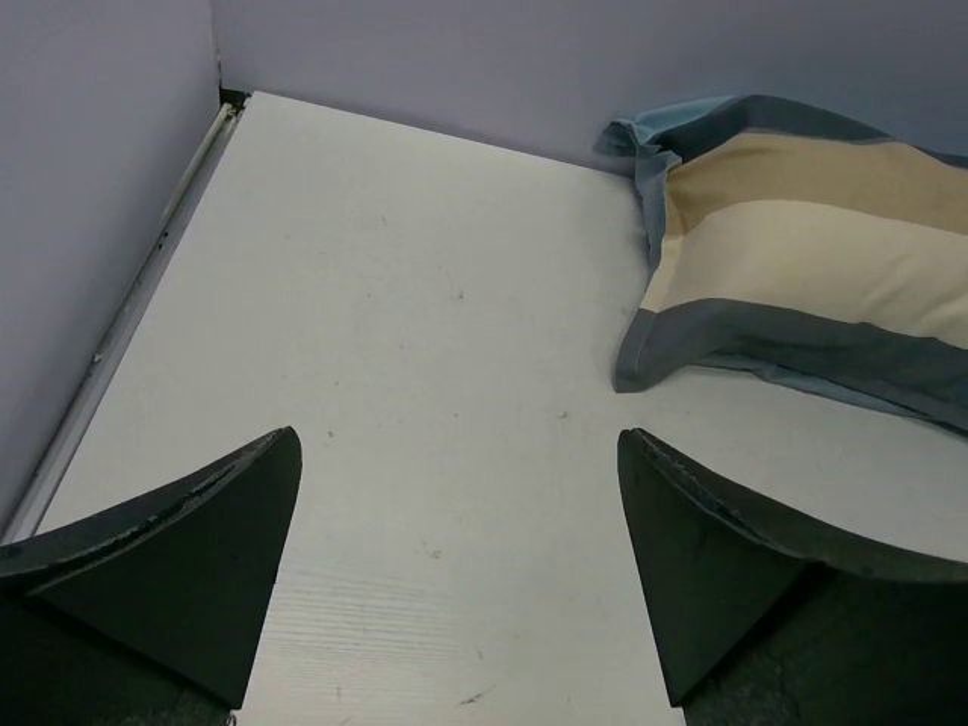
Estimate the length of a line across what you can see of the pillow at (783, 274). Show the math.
Real span: about 32.0 cm
Opposite edges: (783, 100), (783, 383)
Apparent span = 383 - 100 = 283 px
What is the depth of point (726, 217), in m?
0.60
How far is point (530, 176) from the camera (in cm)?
76.8
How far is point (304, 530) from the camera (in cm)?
45.1
